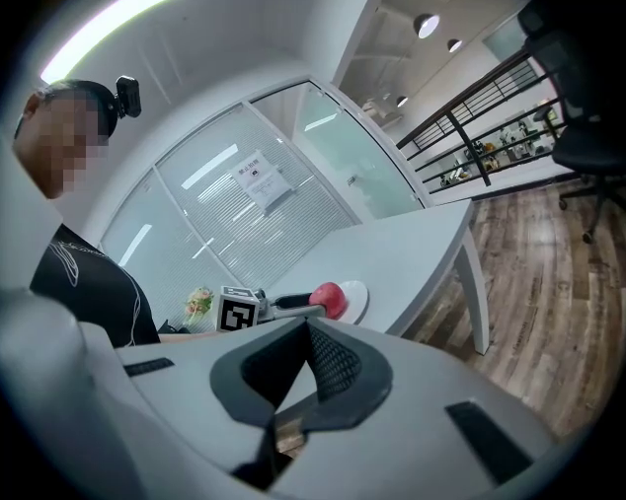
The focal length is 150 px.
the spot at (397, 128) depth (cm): 387.3
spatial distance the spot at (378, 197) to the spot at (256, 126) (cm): 157.6
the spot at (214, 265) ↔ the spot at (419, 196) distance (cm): 228.4
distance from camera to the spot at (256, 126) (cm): 112.4
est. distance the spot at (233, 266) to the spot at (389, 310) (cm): 118.0
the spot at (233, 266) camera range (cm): 111.5
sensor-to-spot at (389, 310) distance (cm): 21.4
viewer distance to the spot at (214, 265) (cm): 108.1
